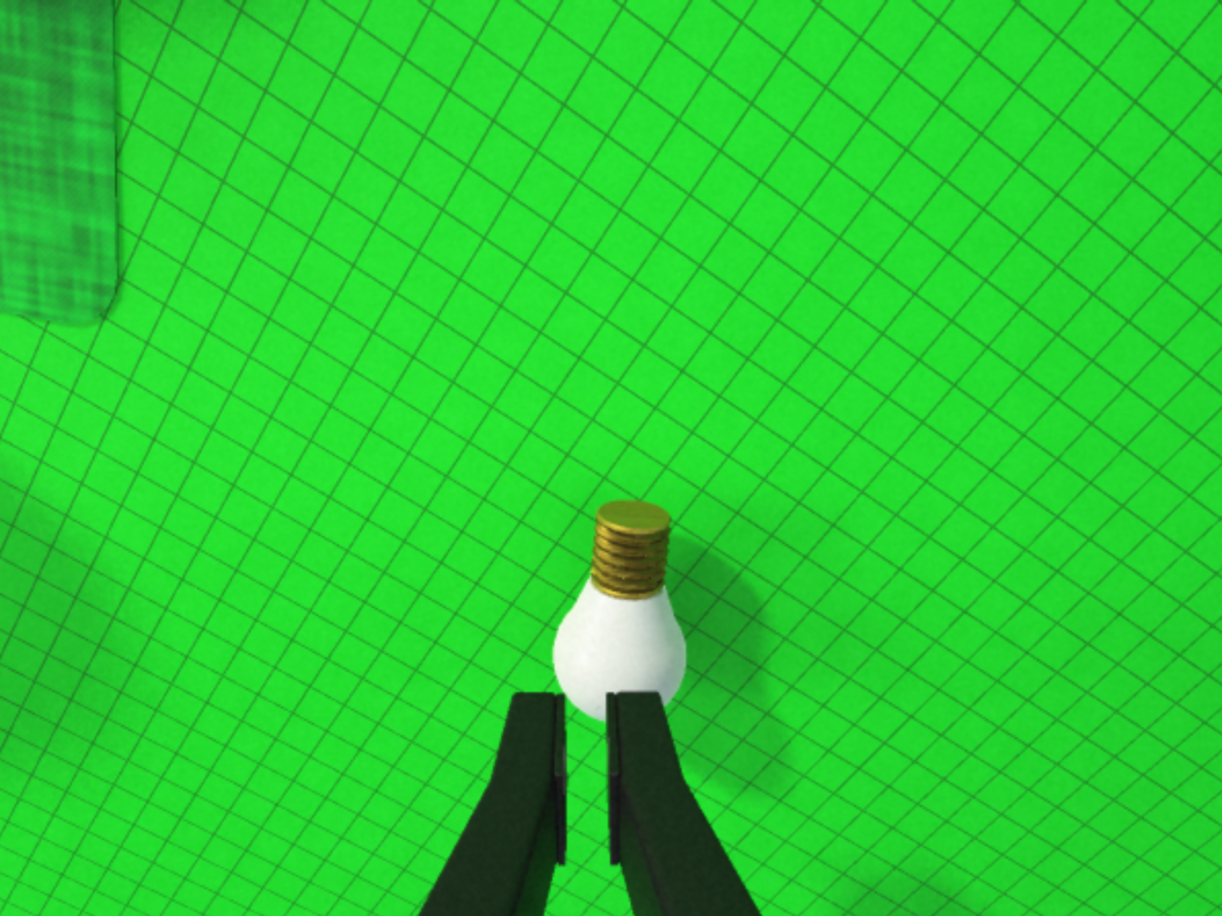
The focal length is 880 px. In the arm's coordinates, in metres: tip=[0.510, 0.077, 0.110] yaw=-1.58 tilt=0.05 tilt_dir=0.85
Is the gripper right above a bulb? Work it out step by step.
Bulb: pixel (623, 613)
Going straight down, the gripper lands at: (591, 631)
Offset right in the image ≈ 0.007 m
Offset up in the image ≈ 0.005 m
Image right, in the arm's axes = (cos(yaw), sin(yaw)) = (cos(-1.58), sin(-1.58)) = (-0.009, -1.000)
Image up, in the arm's axes = (-sin(yaw), cos(yaw)) = (1.000, -0.009)
Move = offset right · image right + offset up · image up = 0.007 · (-0.009, -1.000) + 0.005 · (1.000, -0.009) = (0.005, -0.007) m
Target = tip + move = (0.510, 0.077) + (0.005, -0.007) = (0.515, 0.070) m
Distance to move = √(0.005² + (-0.007)²) = 0.009 m
Lined up (within 0.02 m)? 0.009 < 0.02, so yes
